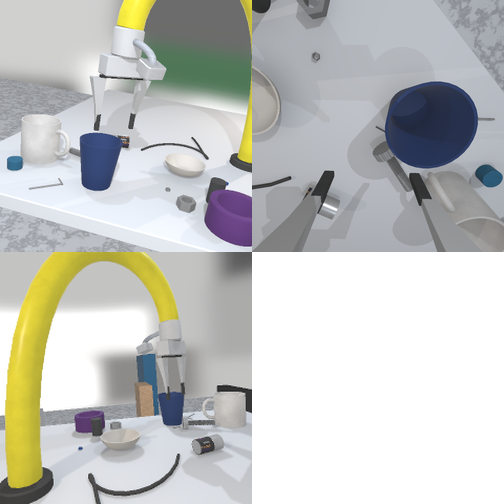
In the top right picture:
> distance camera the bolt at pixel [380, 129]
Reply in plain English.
The estimated depth of the bolt at pixel [380, 129] from the camera is 25 cm.
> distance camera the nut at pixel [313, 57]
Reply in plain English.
The estimated depth of the nut at pixel [313, 57] from the camera is 21 cm.
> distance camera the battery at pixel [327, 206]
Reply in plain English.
The estimated depth of the battery at pixel [327, 206] from the camera is 26 cm.
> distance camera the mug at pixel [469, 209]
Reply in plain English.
The estimated depth of the mug at pixel [469, 209] from the camera is 20 cm.
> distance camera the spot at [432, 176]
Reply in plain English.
The estimated depth of the spot at [432, 176] from the camera is 23 cm.
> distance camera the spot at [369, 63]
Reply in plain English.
The estimated depth of the spot at [369, 63] from the camera is 22 cm.
